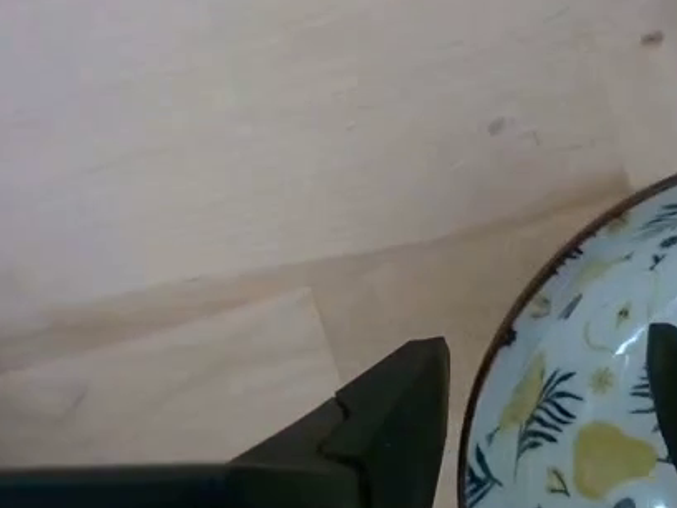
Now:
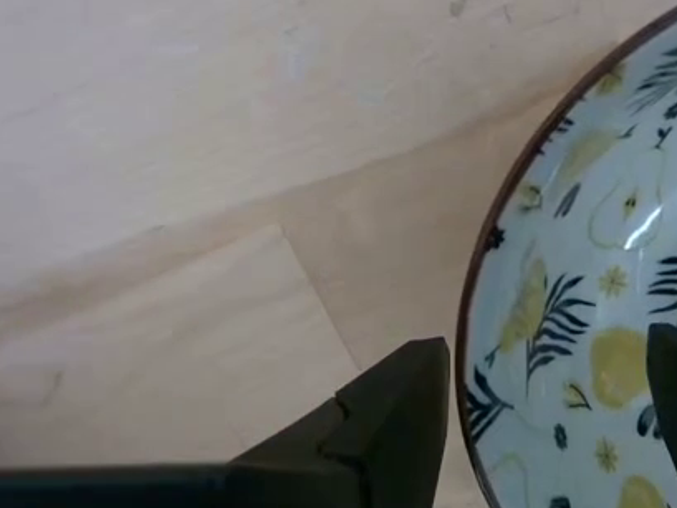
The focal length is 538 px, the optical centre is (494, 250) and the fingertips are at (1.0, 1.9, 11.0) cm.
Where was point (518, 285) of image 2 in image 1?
[520, 375]
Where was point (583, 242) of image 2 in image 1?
[579, 343]
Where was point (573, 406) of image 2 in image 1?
[554, 491]
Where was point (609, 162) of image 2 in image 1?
[609, 279]
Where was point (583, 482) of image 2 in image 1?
out of view
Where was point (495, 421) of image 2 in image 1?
[486, 495]
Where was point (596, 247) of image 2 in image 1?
[590, 348]
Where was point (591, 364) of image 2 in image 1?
[573, 454]
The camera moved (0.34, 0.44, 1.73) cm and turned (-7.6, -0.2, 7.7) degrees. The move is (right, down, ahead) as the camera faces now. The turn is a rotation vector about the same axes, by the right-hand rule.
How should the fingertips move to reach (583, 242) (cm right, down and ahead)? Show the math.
Match in image 1: (579, 343)
Lens distortion: small
Without the rotation = (579, 343) rotated by (7.6, 0.2, -7.7) degrees = (587, 259)
Parallax in y = 259 - 242 = 17 px
Pixels from centre = 259 - 250 = 9 px
Depth = (focal length * move down - pixels from centre * move ahead) / parallax = (538 * 0.44 - 9 * 1.73) / 17 = (236.72 - 15.57) / 17 = 221.15 / 17 = 13.0 cm
Right of the camera = (x - centre x) * depth / focal length = (583 - 494) * 13.0 / 538 = 2.2 cm
Down from the camera = (y - centre y) * depth / focal length = (242 - 250) * 13.0 / 538 = -0.2 cm
Offset = (right, down, depth) - fingertips = (2.2, -0.2, 13.0) - (1.0, 1.9, 11.0) = (1.2, -2.1, 2.0) cm
Between the fingers? no
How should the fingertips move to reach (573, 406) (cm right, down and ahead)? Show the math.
Match in image 1: (554, 491)
Lens distortion: small
Without the rotation = (554, 491) rotated by (7.6, 0.2, -7.7) degrees = (579, 400)
Parallax in x = 579 - 573 = 6 px, too small to triangulate
Estimated depth: about 12.6 cm
Right of the camera = (x - centre x) * depth / focal length = (573 - 494) * 12.6 / 538 = 1.9 cm
Down from the camera = (y - centre y) * depth / focal length = (406 - 250) * 12.6 / 538 = 3.7 cm
Offset = (right, down, depth) - fingertips = (1.9, 3.7, 12.6) - (1.0, 1.9, 11.0) = (0.9, 1.8, 1.6) cm
Between the fingers? no
